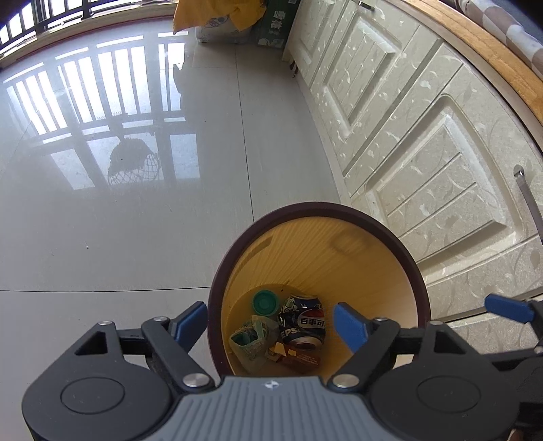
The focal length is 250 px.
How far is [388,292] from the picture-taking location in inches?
12.08

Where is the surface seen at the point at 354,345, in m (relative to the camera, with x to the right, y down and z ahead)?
(0.040, 0.047, 0.110)

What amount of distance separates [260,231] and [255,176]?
1.228ft

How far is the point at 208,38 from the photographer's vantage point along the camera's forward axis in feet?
2.583

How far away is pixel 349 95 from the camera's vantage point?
1.564 ft

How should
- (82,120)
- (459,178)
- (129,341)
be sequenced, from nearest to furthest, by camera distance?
(129,341) < (459,178) < (82,120)

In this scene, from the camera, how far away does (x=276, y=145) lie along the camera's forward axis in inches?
25.45

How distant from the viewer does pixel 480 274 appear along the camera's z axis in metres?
0.232

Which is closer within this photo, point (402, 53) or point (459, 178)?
point (459, 178)

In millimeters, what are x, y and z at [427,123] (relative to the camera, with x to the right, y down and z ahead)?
(232, -183, 291)

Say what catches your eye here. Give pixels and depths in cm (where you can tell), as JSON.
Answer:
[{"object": "crushed Pepsi can", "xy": [301, 322], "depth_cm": 45.1}, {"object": "green lid", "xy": [265, 302], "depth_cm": 46.9}, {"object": "green box", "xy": [275, 24]}, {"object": "crumpled greenish wrapper", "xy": [251, 343], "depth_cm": 38.4}, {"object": "brown box", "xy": [301, 357], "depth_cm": 40.8}, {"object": "yellow bag", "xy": [217, 13]}]

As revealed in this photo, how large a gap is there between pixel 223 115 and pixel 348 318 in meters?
0.698

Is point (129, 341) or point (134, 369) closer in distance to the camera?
point (134, 369)

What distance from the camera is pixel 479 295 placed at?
0.232m

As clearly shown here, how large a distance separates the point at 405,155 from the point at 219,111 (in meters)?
0.539

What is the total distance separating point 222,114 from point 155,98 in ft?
0.773

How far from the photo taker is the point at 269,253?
333 millimetres

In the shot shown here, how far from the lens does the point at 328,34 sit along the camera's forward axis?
1.640 ft
